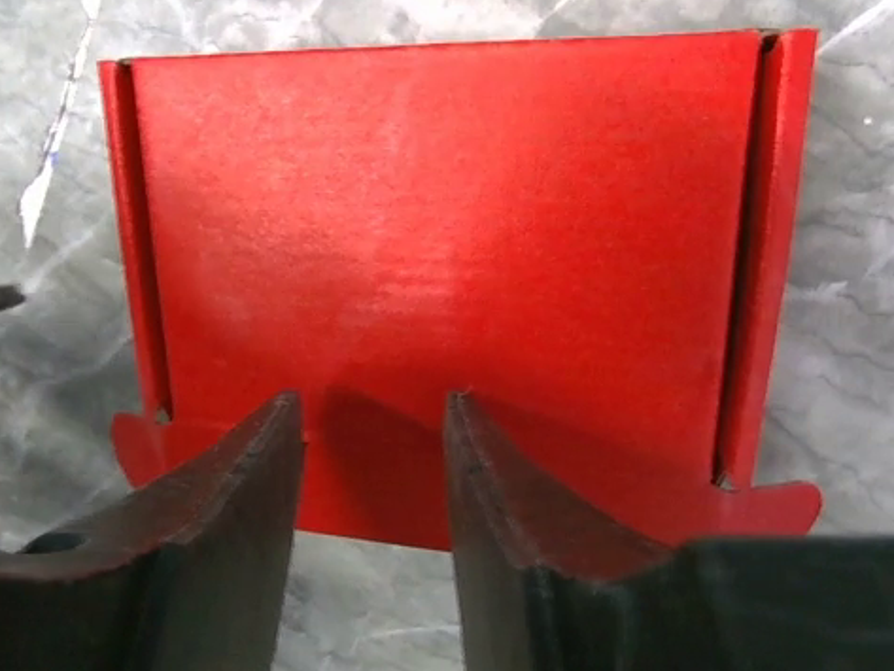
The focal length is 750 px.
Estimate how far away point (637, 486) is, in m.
0.145
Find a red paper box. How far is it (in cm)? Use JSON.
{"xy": [541, 227], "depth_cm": 13.5}
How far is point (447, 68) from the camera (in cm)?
13.0
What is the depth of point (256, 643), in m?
0.107
